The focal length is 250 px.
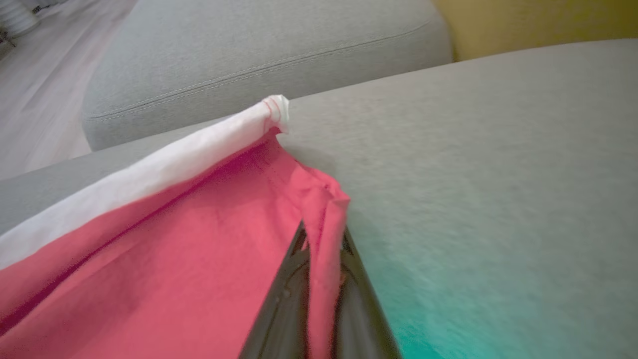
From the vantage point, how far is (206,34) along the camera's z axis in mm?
323

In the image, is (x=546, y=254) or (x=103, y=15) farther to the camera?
(x=103, y=15)

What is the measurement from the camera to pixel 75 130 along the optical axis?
94.8 centimetres

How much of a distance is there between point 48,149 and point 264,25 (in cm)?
117.6

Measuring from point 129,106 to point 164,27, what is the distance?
0.14 m

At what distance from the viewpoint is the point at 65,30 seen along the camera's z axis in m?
1.79

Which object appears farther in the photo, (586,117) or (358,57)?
(358,57)

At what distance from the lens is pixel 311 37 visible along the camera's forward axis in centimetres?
30.0

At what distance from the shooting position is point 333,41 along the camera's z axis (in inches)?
11.77

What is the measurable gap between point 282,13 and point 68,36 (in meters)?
2.42

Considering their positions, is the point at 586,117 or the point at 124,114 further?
the point at 124,114

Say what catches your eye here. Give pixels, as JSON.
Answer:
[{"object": "shorts", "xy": [175, 240]}]

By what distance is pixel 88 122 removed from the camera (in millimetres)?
313

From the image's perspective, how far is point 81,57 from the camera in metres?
1.37

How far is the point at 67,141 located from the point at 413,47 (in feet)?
4.17

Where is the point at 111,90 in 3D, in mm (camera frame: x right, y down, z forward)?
(-278, -146, 318)

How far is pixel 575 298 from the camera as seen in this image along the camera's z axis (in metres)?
0.08

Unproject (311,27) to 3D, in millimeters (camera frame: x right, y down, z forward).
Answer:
(-10, -215, 302)
